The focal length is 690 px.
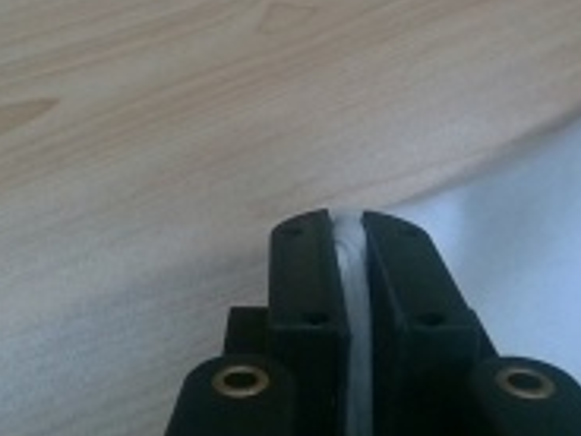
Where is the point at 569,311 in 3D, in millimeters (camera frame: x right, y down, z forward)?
(66, 22, 165)

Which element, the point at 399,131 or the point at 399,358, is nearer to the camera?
the point at 399,358

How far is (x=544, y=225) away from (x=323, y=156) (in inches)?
2.35

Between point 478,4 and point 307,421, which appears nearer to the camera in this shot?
point 307,421

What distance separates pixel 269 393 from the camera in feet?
0.230

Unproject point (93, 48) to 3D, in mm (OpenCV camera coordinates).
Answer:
(-57, -49, 195)

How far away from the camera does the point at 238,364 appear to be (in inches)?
2.94

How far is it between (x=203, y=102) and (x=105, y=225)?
0.150ft

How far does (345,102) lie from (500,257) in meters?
0.063

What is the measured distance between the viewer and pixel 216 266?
168 mm

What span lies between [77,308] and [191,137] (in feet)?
0.181

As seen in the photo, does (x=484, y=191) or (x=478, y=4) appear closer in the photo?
(x=484, y=191)

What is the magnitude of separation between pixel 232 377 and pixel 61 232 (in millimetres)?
107

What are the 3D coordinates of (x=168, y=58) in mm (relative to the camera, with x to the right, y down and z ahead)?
(-35, -46, 197)

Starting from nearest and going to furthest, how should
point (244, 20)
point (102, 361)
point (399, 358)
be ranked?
point (399, 358) < point (102, 361) < point (244, 20)

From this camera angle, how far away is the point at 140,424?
0.149 m

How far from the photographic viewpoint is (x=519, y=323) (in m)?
0.162

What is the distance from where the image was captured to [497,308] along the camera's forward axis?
0.536ft

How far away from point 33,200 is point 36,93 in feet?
0.111

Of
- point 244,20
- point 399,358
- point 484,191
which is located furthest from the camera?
point 244,20

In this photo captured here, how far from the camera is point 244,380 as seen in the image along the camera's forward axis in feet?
0.243

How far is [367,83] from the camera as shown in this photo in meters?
0.202

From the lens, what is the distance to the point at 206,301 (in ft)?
0.537
